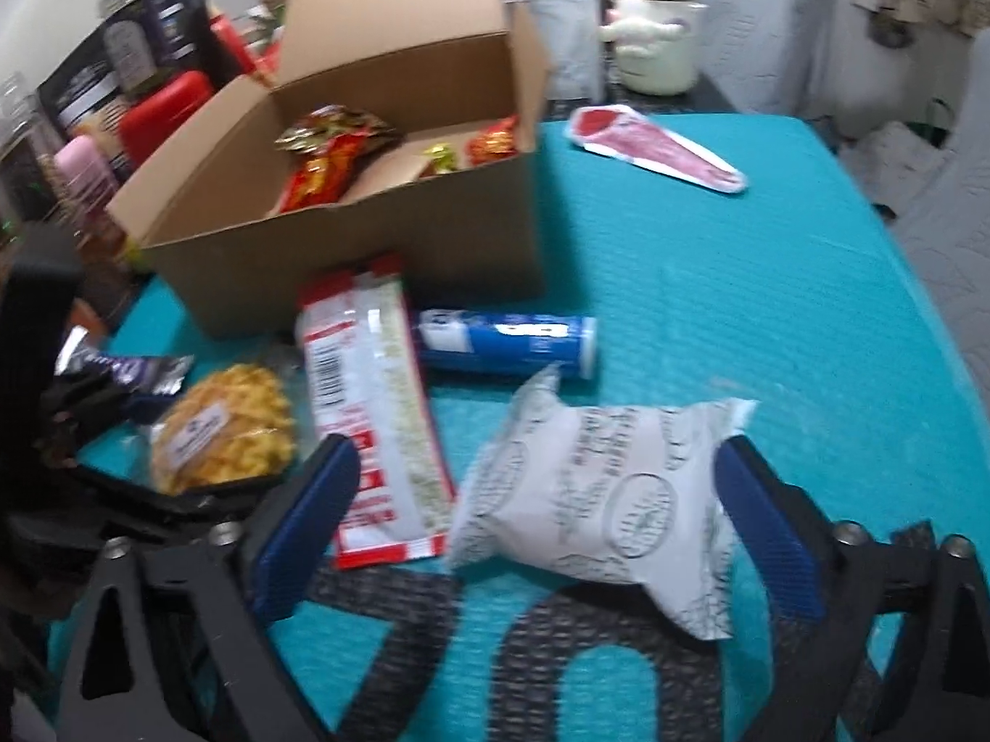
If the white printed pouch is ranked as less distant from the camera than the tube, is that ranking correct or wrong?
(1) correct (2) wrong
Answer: (1) correct
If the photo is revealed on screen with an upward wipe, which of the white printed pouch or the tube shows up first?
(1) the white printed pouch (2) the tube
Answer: (1) the white printed pouch
